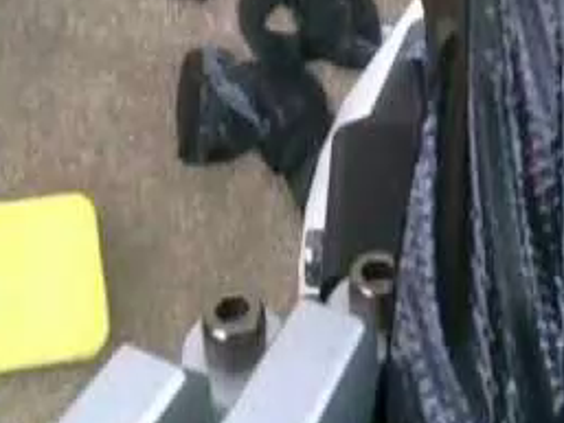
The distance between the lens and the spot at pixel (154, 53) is 0.48 metres.
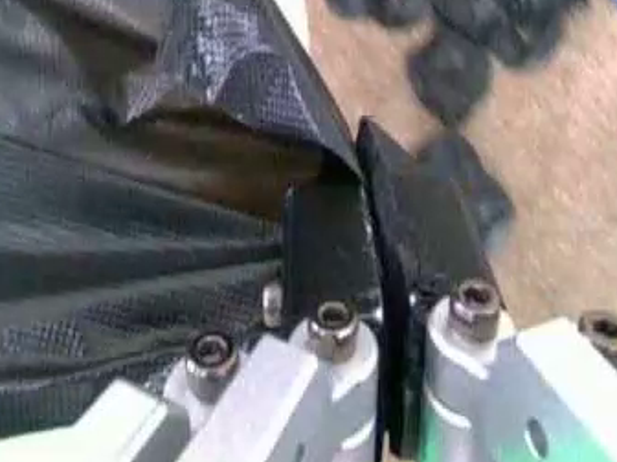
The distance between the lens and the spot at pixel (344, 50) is 0.51 metres.
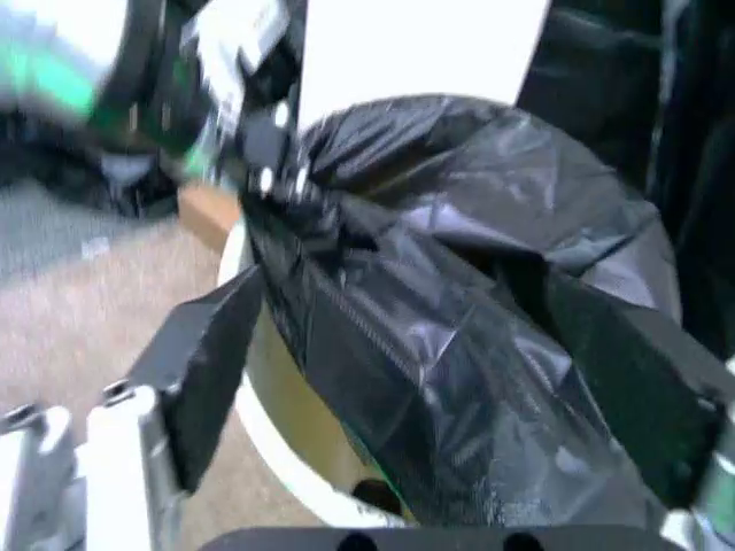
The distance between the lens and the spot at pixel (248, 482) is 0.49 metres.
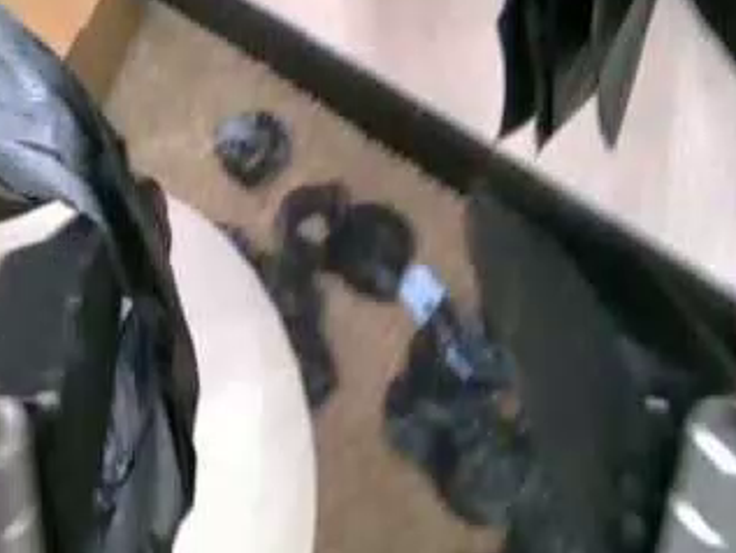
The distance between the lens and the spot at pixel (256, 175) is 0.62 metres.
